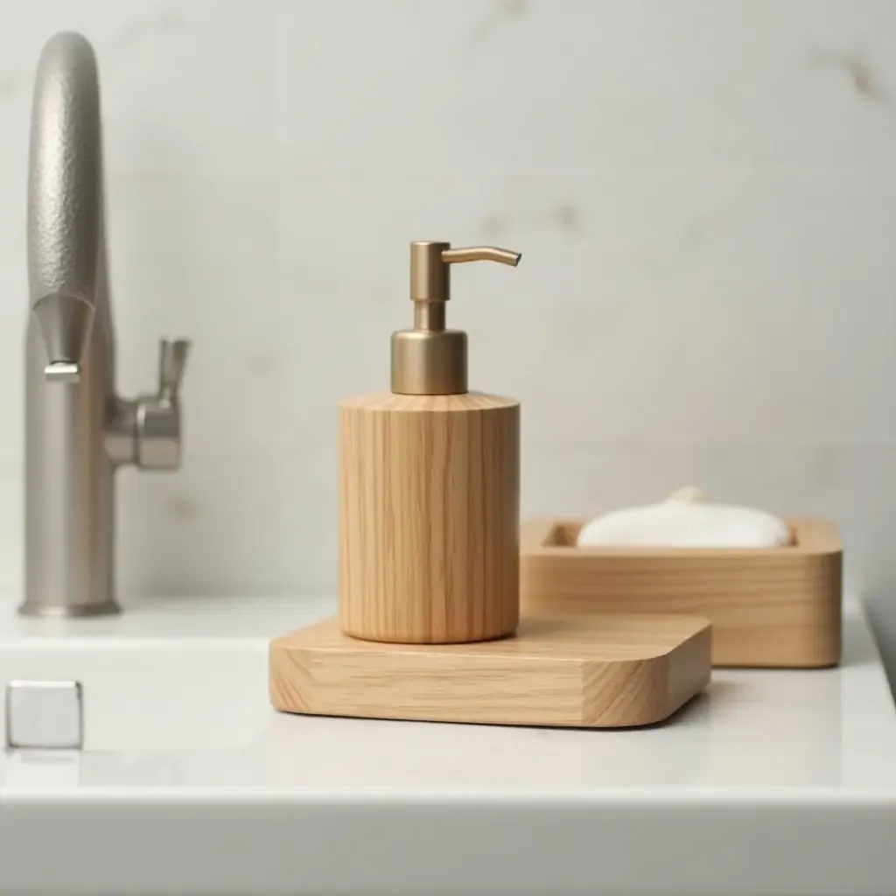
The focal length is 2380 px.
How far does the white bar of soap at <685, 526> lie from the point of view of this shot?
Approximately 109.4 centimetres.

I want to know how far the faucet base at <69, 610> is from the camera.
Approximately 115.9 centimetres.

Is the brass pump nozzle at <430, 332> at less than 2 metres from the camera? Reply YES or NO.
YES.

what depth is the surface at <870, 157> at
Approximately 119.4 centimetres.

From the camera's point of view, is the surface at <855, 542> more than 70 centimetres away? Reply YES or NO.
YES.

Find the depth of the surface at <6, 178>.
Approximately 124.0 centimetres.

